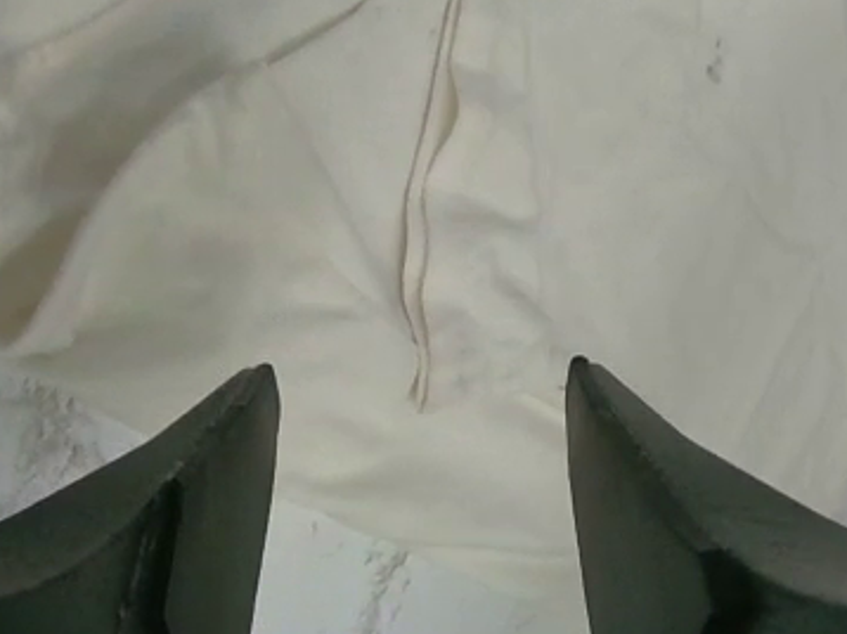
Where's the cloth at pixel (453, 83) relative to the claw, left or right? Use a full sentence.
To grasp the cloth at pixel (453, 83), the jaws have to slide right.

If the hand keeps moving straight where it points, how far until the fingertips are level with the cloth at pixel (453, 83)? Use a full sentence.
The fingertips would draw level with the cloth at pixel (453, 83) after a forward move of 176 mm.

